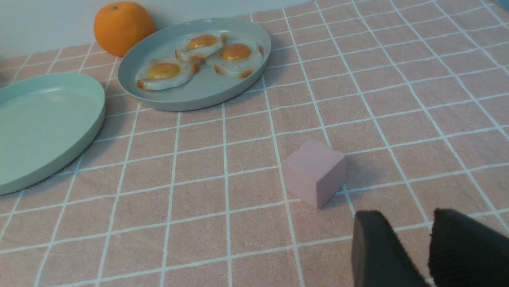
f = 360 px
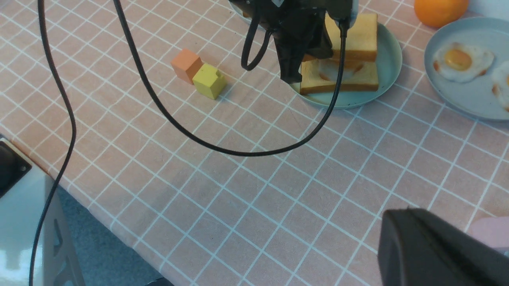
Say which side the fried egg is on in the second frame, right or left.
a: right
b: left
a
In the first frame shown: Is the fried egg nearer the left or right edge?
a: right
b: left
b
